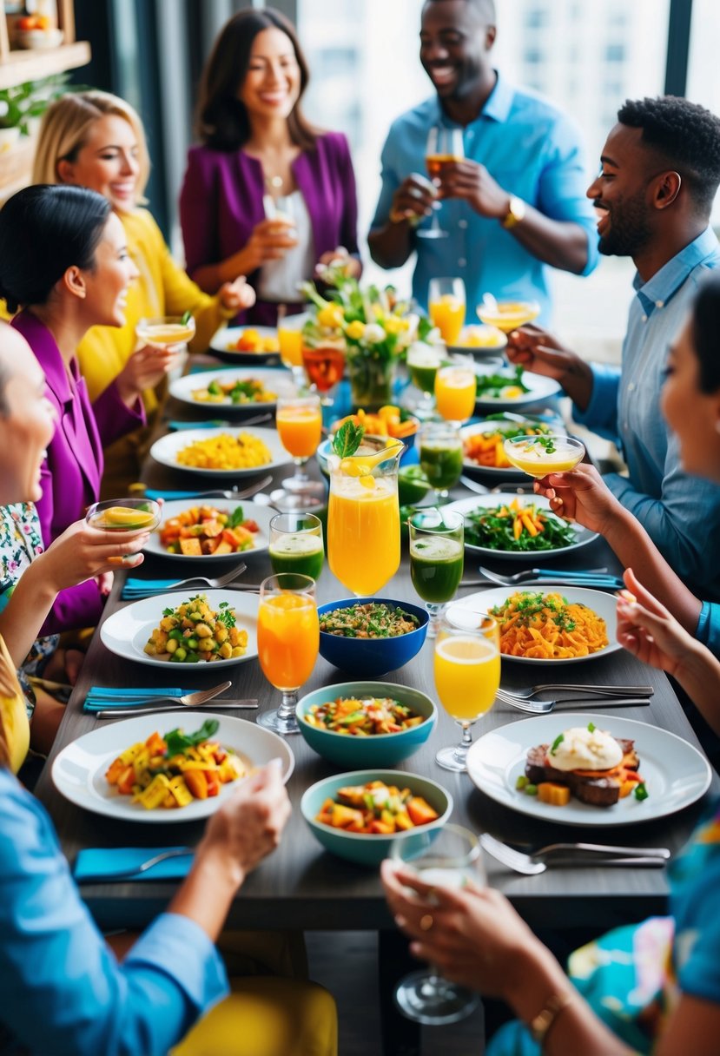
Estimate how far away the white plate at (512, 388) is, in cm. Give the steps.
Edge pixels: (476, 394), (561, 388)
Actual size ≈ 22.7 cm
Size in pixels = sqrt((561 - 476)^2 + (394 - 388)^2) = 85 px
Focal length ≈ 1110 px
Depth = focal length * actual size / size in pixels = 1110 * 22.7 / 85 = 296.4 cm
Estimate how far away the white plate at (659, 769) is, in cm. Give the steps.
Edge pixels: (467, 763), (711, 777)
Actual size ≈ 31.3 cm
Size in pixels = sqrt((711 - 467)^2 + (777 - 763)^2) = 244 px
Depth = focal length * actual size / size in pixels = 1110 * 31.3 / 244 = 142.4 cm
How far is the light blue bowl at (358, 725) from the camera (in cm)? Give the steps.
Edge pixels: (295, 716), (437, 716)
Actual size ≈ 18.1 cm
Size in pixels = 437 - 295 = 142 px
Depth = focal length * actual size / size in pixels = 1110 * 18.1 / 142 = 141.5 cm
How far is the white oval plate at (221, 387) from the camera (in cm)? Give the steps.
Edge pixels: (168, 388), (293, 388)
Actual size ≈ 34.7 cm
Size in pixels = 293 - 168 = 125 px
Depth = focal length * actual size / size in pixels = 1110 * 34.7 / 125 = 308.1 cm
